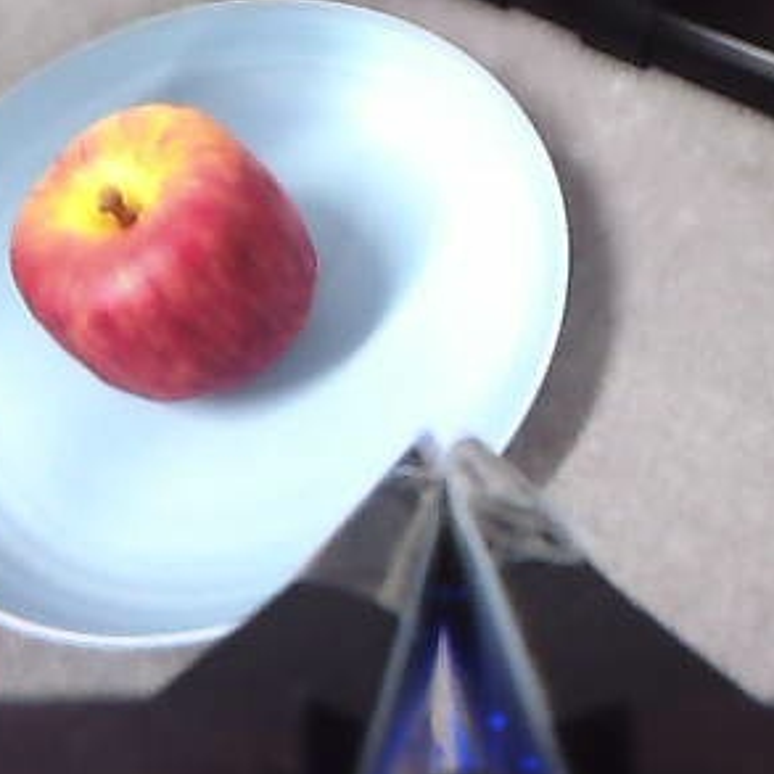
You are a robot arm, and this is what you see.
In camera coordinates, the blue plate has a depth of 12 inches.
The real width of the apple is roughly 3 inches.
